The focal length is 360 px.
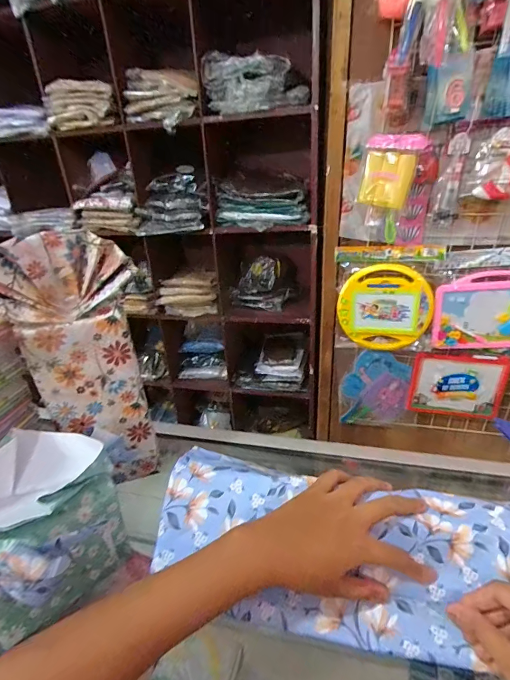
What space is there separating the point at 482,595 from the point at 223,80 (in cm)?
119.5

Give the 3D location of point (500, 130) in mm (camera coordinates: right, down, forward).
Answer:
(579, -493, 852)

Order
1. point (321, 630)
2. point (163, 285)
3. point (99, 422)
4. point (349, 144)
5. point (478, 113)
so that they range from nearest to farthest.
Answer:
point (321, 630) < point (99, 422) < point (478, 113) < point (349, 144) < point (163, 285)

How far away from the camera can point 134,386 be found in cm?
41.1

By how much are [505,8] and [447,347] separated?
83.0 centimetres

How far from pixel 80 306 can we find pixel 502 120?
1.008 meters

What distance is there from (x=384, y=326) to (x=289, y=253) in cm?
43.6

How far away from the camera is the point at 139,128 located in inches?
45.44

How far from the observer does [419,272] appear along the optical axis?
1.083 m

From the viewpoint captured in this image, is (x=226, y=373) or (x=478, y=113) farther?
(x=226, y=373)

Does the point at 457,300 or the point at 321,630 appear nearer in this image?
the point at 321,630

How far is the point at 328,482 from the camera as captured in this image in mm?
339

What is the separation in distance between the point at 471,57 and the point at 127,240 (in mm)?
1042

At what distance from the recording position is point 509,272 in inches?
40.57

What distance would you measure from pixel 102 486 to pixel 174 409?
4.924ft

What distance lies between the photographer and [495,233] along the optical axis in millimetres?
1011

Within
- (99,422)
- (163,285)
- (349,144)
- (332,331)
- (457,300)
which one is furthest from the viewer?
(163,285)

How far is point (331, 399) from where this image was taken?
138.5 centimetres

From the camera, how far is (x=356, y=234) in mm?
1094

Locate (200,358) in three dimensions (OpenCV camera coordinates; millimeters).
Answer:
(-238, 82, 1578)

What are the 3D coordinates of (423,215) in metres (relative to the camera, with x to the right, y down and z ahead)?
(0.471, -0.348, 1.012)

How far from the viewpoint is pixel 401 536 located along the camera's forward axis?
315mm

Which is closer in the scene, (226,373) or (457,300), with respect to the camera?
(457,300)
